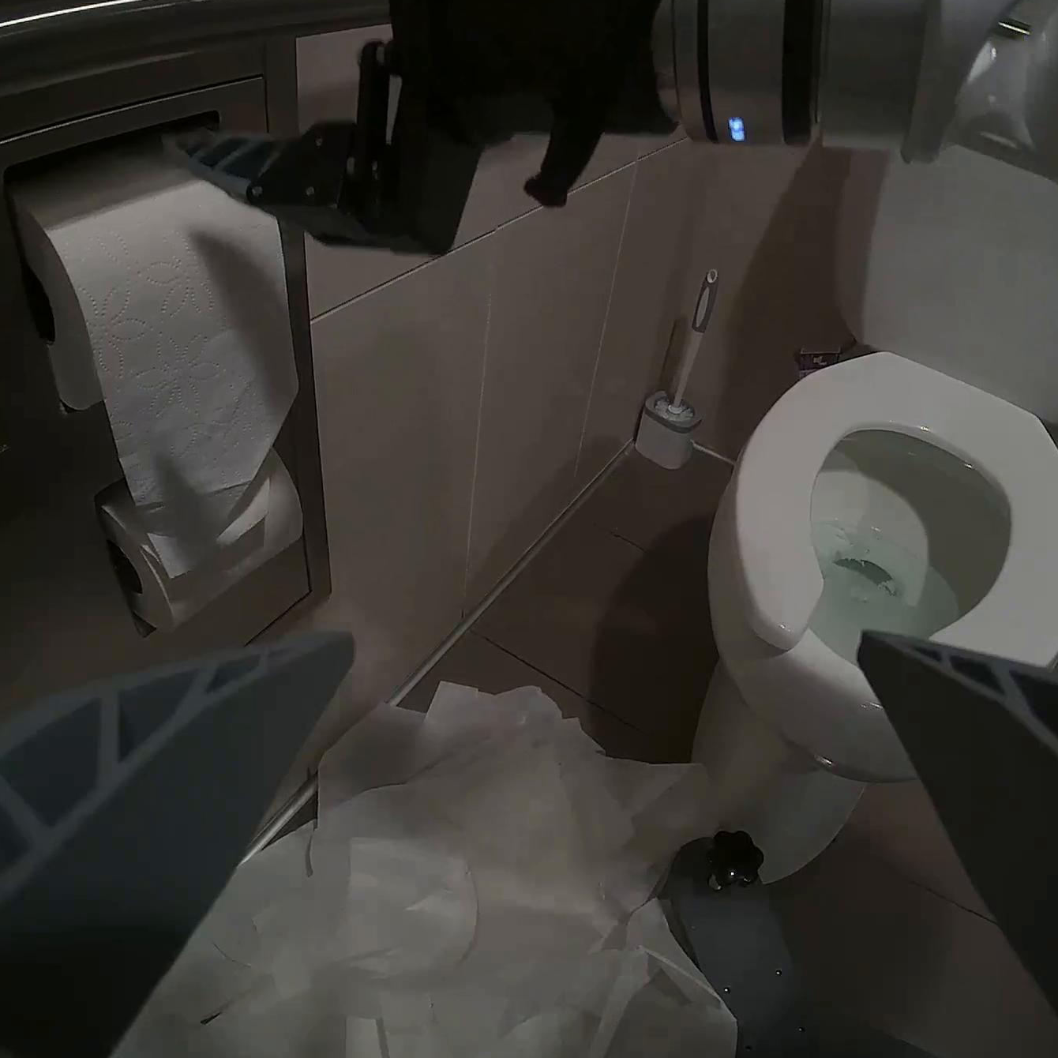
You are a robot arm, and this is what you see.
Q1. I'm trying to tell which is farther from the camera, the thick white toilet paper roll at column 166, row 283 or the toilet brush at column 671, row 418.
1) the thick white toilet paper roll
2) the toilet brush
A1. 2) the toilet brush

Q2. To pick up the thick white toilet paper roll at column 166, row 283, how wide is it across?
1) 9.2 in
2) 1.5 in
3) 2.8 in
4) 5.0 in
A2. 4) 5.0 in

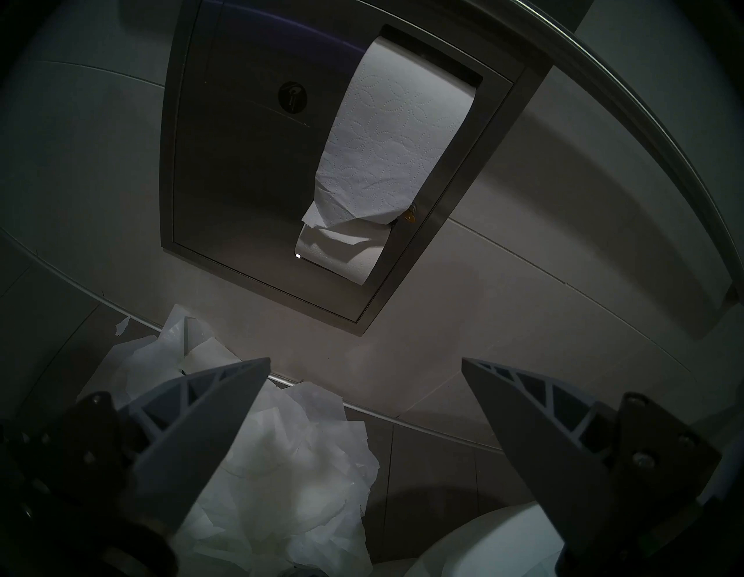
Q3. To pick up the toilet paper roll at column 401, row 113, how wide is it across?
1) 2.7 in
2) 4.6 in
A3. 2) 4.6 in

